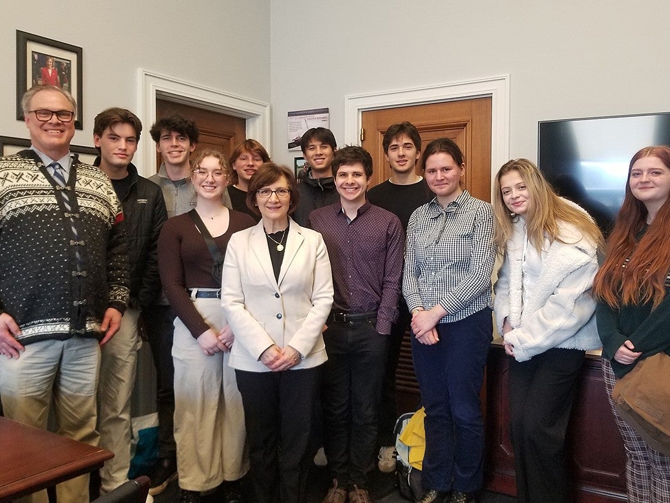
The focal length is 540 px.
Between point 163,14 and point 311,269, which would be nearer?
point 311,269

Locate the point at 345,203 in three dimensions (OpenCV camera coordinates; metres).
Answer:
(0.04, -0.20, 2.27)

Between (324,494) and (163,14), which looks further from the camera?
(163,14)

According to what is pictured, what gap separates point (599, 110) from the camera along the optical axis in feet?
9.75

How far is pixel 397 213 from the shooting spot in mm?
2621

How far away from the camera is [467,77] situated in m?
3.36

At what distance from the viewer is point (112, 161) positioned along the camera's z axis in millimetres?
2285

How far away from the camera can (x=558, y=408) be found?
202 cm

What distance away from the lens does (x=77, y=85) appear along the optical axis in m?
2.72

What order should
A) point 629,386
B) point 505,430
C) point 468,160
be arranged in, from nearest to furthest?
point 629,386 < point 505,430 < point 468,160

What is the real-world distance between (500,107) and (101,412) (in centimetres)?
268

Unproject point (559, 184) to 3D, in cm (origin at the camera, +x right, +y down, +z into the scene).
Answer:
(123, -37, 294)

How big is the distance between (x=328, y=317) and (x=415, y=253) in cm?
44

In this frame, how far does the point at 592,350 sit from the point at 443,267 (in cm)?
67

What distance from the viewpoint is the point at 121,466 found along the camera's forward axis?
2.27 m

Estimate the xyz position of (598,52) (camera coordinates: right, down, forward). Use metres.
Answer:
(1.46, -1.10, 2.96)

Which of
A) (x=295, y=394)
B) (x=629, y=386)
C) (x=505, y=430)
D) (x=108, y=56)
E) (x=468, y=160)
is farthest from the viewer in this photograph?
(x=468, y=160)

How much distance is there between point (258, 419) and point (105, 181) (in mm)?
1063

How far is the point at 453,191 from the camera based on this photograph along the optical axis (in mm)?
2195

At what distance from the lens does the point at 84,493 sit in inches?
78.5

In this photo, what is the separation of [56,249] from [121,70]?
151cm

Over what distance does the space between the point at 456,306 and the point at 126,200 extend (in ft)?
4.70
